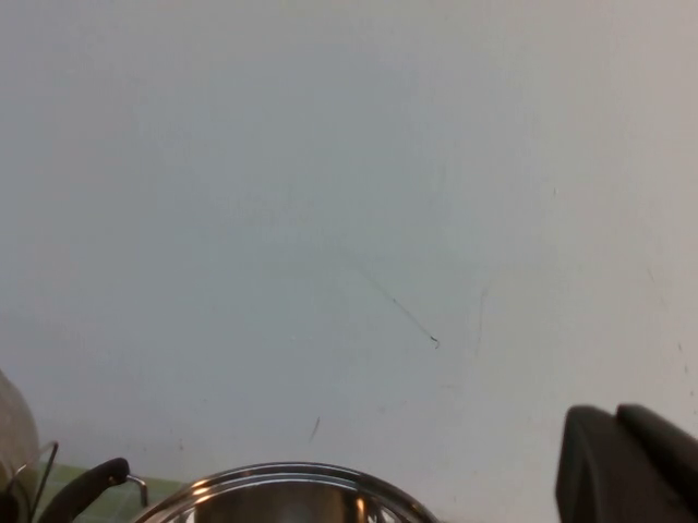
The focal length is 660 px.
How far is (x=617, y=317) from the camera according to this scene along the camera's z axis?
535 millimetres

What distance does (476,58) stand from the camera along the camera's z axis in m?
0.491

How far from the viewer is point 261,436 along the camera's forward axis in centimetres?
64.1

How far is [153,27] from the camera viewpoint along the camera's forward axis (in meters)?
0.520

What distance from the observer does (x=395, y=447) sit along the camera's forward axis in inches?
24.22

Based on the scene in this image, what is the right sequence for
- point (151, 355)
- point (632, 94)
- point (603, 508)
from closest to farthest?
point (603, 508) → point (632, 94) → point (151, 355)

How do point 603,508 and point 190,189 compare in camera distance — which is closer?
point 603,508

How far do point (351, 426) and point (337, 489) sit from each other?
0.371 feet

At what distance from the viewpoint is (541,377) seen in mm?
564

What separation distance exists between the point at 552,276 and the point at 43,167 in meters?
0.444

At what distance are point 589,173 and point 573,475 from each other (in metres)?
0.435

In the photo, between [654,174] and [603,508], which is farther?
[654,174]

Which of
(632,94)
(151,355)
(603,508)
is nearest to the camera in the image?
(603,508)

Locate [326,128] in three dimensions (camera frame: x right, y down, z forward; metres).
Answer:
(-0.016, -0.118, 0.529)

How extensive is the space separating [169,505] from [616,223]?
39.4cm

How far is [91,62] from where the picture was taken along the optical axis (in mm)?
537

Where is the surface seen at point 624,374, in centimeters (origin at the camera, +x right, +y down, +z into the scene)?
(22.8, 8.1, 54.9)

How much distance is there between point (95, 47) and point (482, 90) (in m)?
0.307

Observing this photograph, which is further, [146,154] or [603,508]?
[146,154]

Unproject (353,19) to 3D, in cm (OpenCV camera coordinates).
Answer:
(0.5, -19.2, 49.8)

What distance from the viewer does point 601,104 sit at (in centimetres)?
48.6

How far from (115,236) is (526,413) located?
15.61 inches

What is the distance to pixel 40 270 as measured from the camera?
62.6cm
